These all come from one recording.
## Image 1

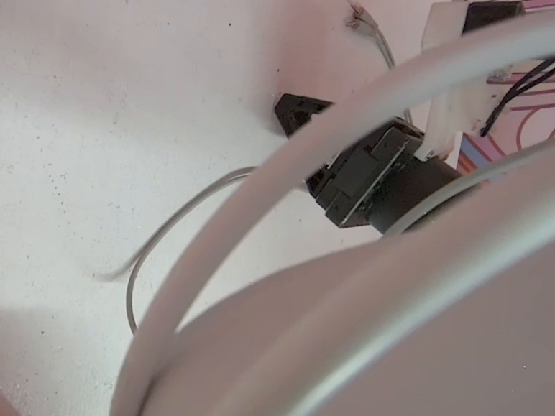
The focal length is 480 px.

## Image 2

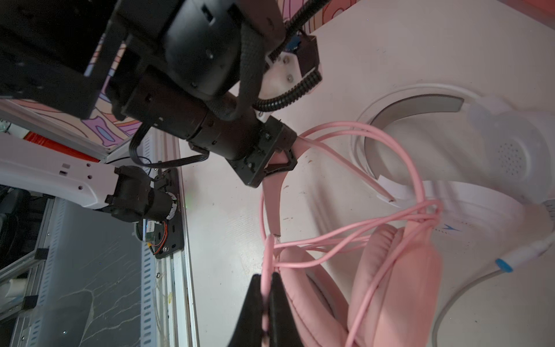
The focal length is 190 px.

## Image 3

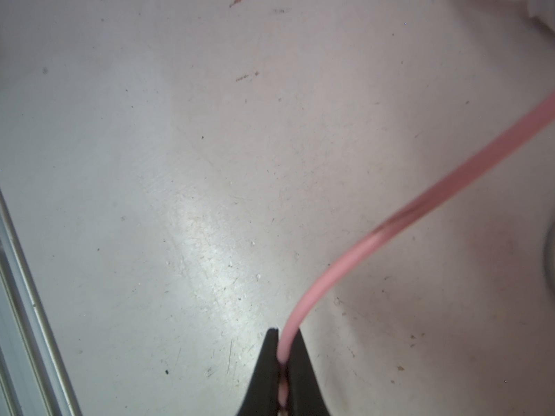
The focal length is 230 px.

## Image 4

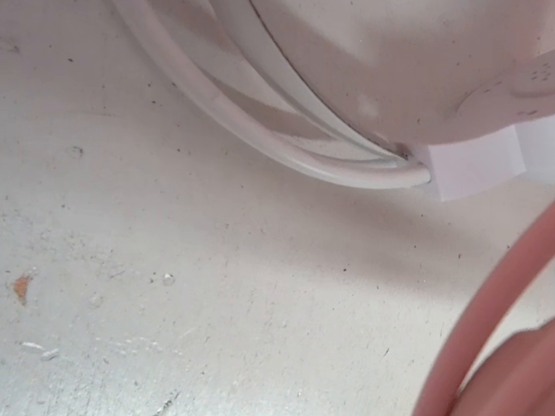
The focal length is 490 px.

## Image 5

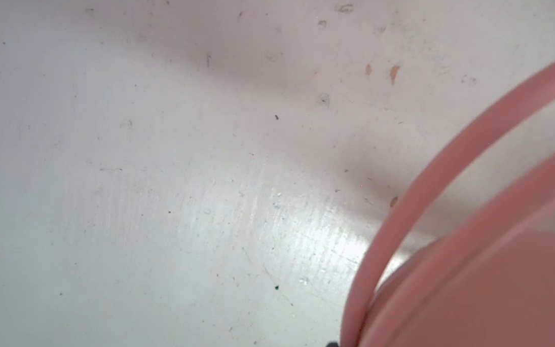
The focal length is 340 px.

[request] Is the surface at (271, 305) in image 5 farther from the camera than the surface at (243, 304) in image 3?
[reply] Yes.
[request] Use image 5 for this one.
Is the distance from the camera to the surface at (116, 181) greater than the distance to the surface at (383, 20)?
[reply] Yes.
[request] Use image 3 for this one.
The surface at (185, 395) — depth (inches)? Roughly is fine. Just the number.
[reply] 7
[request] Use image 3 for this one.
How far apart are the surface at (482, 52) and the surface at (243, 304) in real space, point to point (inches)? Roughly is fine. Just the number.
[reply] 9
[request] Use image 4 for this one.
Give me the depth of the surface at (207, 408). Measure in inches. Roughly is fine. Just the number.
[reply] 8
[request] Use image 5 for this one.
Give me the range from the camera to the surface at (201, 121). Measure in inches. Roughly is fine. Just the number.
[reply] 7
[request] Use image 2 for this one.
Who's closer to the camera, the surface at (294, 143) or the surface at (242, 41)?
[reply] surface at (242, 41)
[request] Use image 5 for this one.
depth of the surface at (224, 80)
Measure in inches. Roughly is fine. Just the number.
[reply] 6
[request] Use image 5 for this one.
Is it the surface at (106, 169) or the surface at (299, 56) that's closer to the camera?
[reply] surface at (299, 56)
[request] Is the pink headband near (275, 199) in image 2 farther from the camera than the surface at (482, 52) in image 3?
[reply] Yes.
